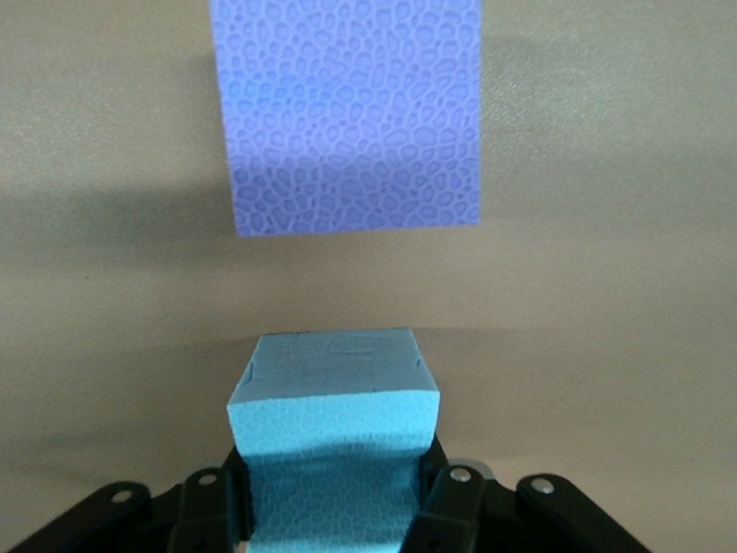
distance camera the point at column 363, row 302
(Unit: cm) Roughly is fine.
17 cm.

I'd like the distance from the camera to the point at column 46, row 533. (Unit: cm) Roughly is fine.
10 cm.

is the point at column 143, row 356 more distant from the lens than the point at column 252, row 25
Yes.

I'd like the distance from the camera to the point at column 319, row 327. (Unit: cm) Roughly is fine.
18 cm.

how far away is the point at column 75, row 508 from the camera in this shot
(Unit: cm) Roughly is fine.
10 cm.

